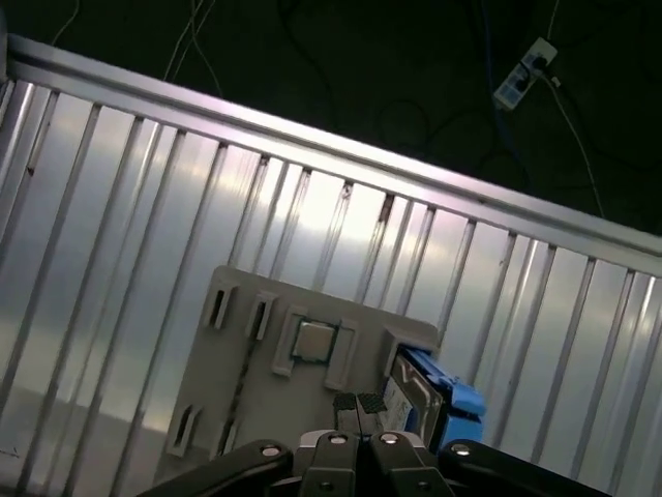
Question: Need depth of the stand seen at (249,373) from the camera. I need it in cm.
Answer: 36.1 cm

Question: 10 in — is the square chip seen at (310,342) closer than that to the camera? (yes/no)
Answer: no

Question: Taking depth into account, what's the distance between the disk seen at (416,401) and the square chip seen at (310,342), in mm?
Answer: 123 mm

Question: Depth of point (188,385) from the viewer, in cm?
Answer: 36.0 cm

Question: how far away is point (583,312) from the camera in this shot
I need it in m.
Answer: 0.383 m

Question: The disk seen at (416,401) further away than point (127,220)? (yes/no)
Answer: no

